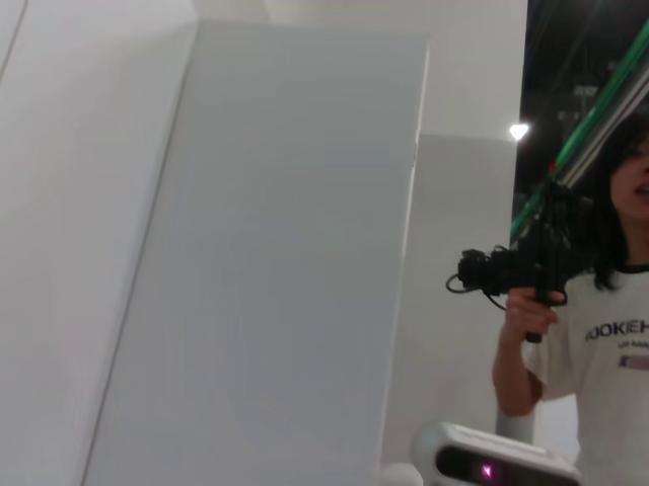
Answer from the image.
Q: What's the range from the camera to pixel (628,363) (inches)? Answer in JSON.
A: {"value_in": 44.2}
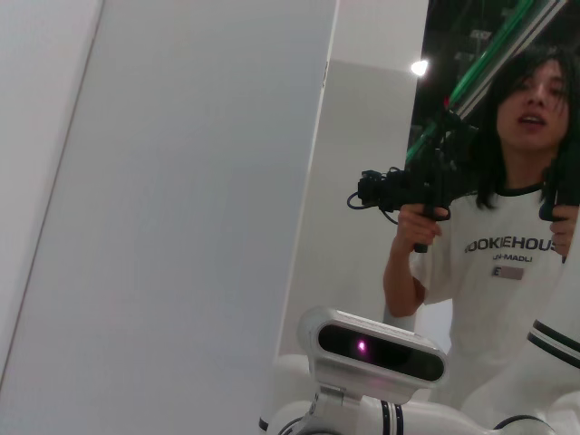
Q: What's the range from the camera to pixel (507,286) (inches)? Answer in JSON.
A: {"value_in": 44.8}
